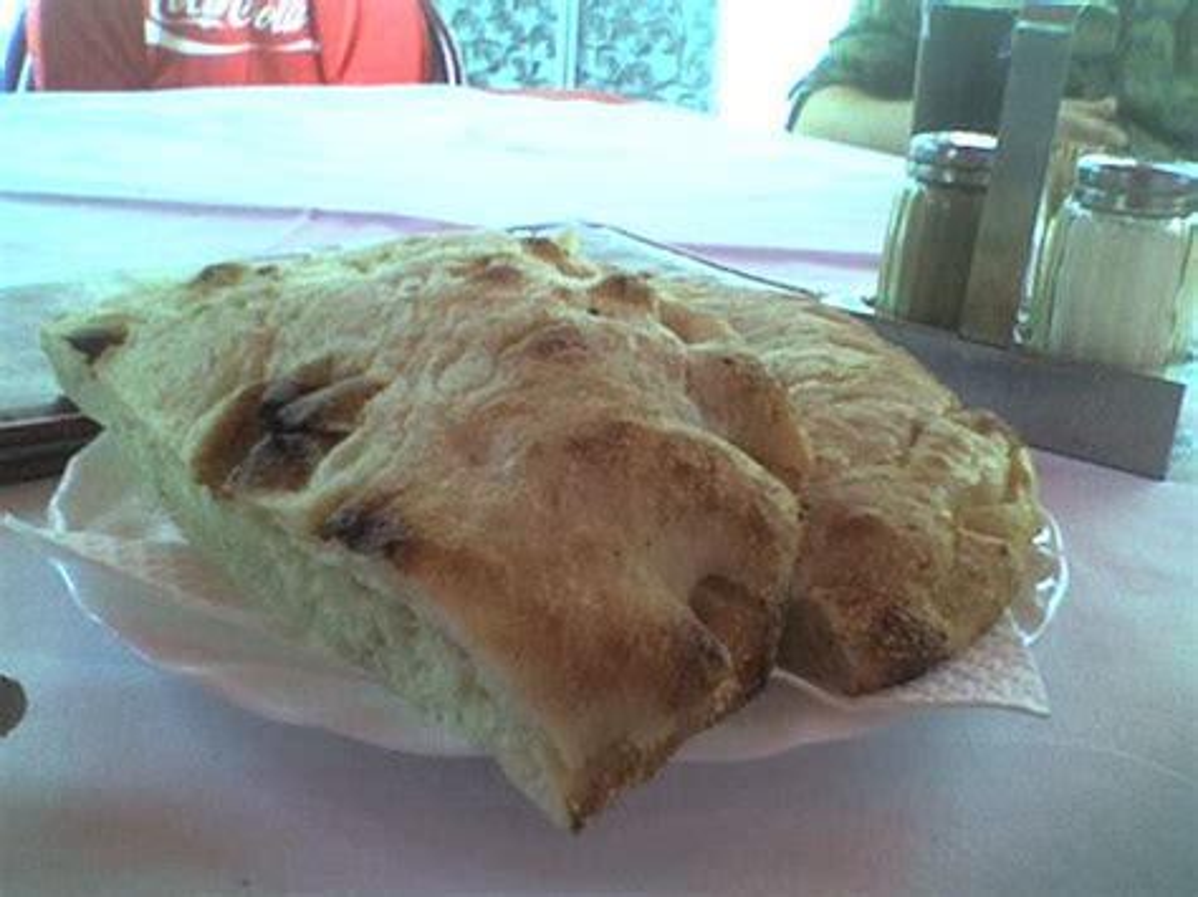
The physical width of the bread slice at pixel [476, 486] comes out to 12 cm.
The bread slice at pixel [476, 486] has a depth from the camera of 56 cm.
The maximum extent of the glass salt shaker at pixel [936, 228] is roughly 7 cm.
